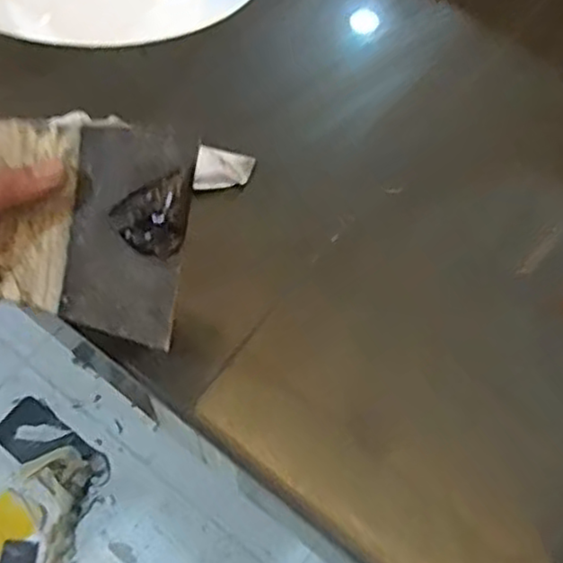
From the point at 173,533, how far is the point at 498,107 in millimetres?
908

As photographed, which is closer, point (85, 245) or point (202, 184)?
point (85, 245)

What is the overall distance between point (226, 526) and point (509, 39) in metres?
0.900

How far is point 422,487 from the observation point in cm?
50.0

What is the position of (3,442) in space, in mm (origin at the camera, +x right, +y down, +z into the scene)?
(-477, 276, 1207)

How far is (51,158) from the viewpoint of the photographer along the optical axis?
0.341 meters

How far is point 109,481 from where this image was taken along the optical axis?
1.183m

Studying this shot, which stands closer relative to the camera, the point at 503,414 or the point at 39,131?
the point at 39,131

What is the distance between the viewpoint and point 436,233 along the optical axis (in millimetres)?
511

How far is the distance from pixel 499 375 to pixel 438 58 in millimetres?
253

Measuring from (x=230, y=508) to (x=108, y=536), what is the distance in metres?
0.203

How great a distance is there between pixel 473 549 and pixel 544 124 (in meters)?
0.318

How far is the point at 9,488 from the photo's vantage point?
117.5 centimetres

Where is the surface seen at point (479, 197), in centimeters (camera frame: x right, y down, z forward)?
(14.9, -6.3, 50.4)

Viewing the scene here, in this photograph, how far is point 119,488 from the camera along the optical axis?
117.6 centimetres

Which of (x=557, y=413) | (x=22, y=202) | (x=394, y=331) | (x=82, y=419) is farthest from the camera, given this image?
(x=82, y=419)

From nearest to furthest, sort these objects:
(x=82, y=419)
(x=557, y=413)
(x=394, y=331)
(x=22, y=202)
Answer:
1. (x=22, y=202)
2. (x=557, y=413)
3. (x=394, y=331)
4. (x=82, y=419)

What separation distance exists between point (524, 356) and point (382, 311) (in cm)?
11.0

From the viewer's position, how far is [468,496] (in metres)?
0.482

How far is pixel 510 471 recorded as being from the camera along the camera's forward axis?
0.473m

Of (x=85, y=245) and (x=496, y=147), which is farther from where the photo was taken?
(x=496, y=147)

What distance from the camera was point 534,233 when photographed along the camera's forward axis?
0.492 m

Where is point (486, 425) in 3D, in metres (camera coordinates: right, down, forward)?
(0.149, 0.105, 0.491)
